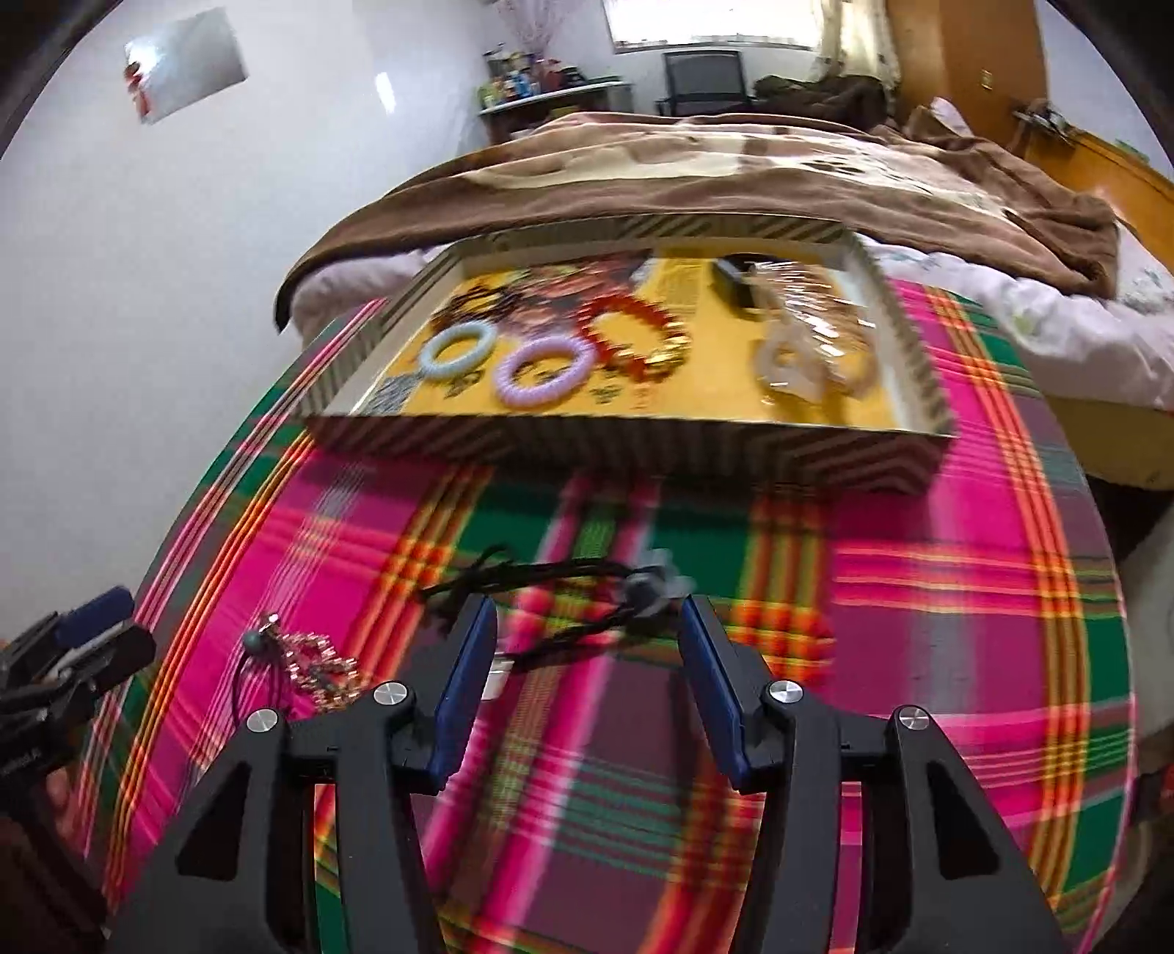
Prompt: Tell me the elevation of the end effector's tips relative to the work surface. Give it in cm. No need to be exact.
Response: The drop is 2 centimeters.

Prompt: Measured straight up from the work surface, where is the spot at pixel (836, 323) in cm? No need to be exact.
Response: Its height is 4 centimeters.

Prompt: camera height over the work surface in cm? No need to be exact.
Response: It's 14 centimeters up.

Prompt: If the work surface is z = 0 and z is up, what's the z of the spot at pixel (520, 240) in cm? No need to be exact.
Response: Its height is 2 centimeters.

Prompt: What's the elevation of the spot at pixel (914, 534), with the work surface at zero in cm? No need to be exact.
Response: Its height is 0 centimeters.

